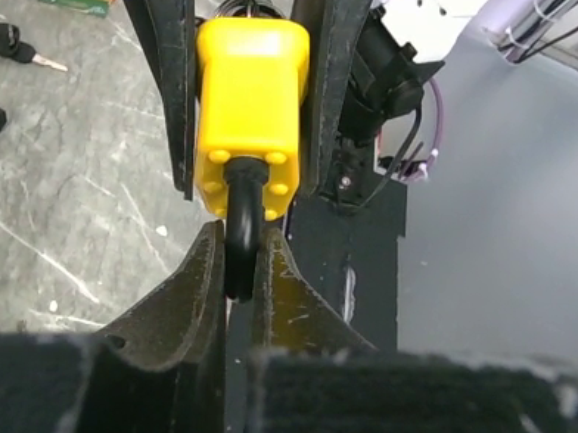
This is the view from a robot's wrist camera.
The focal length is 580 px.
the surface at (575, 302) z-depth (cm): 64.3
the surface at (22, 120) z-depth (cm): 48.7
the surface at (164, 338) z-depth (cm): 7.9
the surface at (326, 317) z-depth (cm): 8.9
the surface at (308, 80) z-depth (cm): 14.9
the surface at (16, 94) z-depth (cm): 49.5
